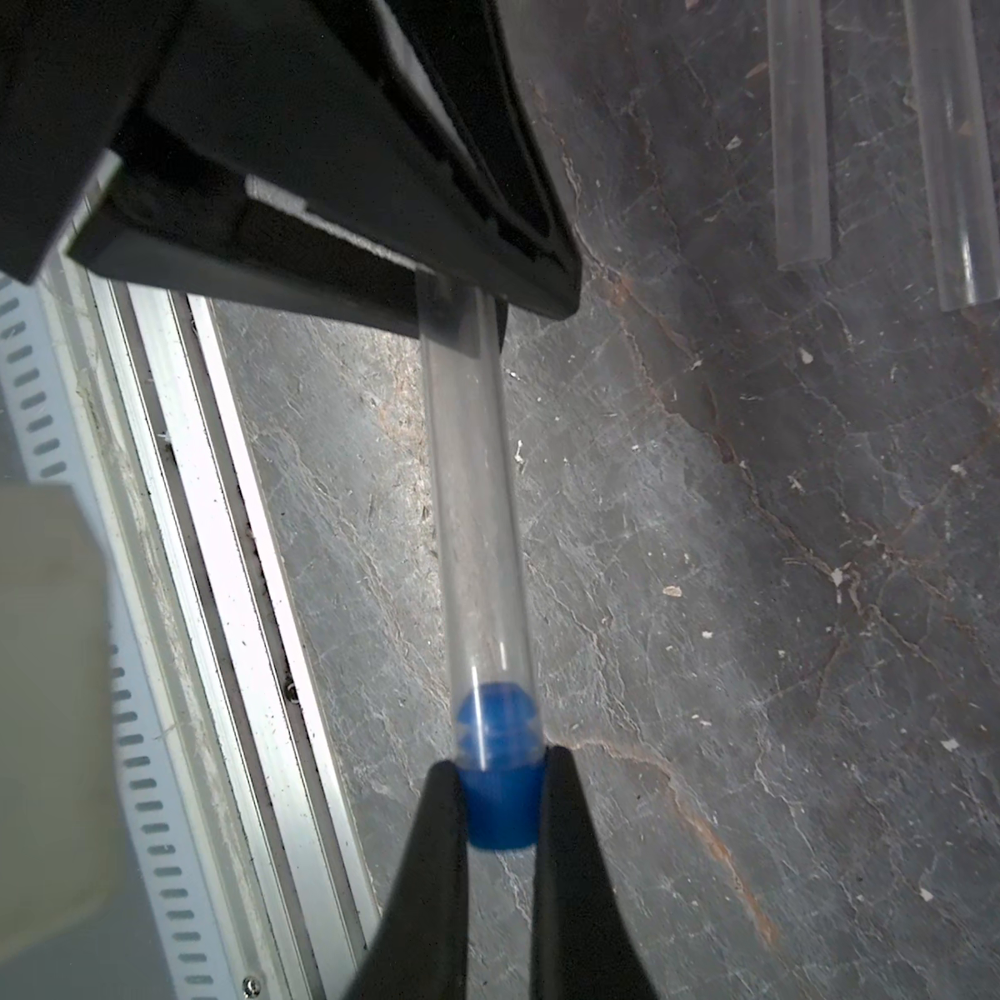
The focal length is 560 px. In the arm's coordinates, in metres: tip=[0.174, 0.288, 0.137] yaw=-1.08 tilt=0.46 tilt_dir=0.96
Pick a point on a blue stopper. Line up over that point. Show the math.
Blue stopper: at (495, 720)
Where the gripper would land: (559, 606)
Offset right in the picture ~ 0.003 m
Offset up in the picture ~ 0.018 m (as if seen from straight overhead; perspective puts the point's pixel below the landing spot)
Picture right, in the arm's axes = (cos(yaw), sin(yaw)) = (cos(-1.08), sin(-1.08)) = (0.471, -0.882)
Picture up, in the arm's axes = (-sin(yaw), cos(yaw)) = (0.882, 0.471)
Move = offset right * picture right + offset up * picture up = 0.003 * (0.471, -0.882) + 0.018 * (0.882, 0.471) = (0.017, 0.006) m
Target = tip + move = (0.174, 0.288) + (0.017, 0.006) = (0.191, 0.294) m
Length of the move = sqrt(0.017**2 + 0.006**2) = 0.018 m
Lined up before the move (within 0.02 m)? 0.018 < 0.02, so yes
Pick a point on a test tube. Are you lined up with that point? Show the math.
Test tube: at (967, 255)
Where the gripper would land: (559, 606)
Offset right in the picture ~ 0.124 m
Offset up in the picture ~ 0.114 m
Picture right, in the arm's axes = (cos(yaw), sin(yaw)) = (cos(-1.08), sin(-1.08)) = (0.471, -0.882)
Picture up, in the arm's axes = (-sin(yaw), cos(yaw)) = (0.882, 0.471)
Move = offset right * picture right + offset up * picture up = 0.124 * (0.471, -0.882) + 0.114 * (0.882, 0.471) = (0.159, -0.056) m
Target = tip + move = (0.174, 0.288) + (0.159, -0.056) = (0.333, 0.232) m
Length of the move = sqrt(0.159**2 + (-0.056)**2) = 0.169 m
Lined up (within 0.02 m)? 0.169 >= 0.02, so no
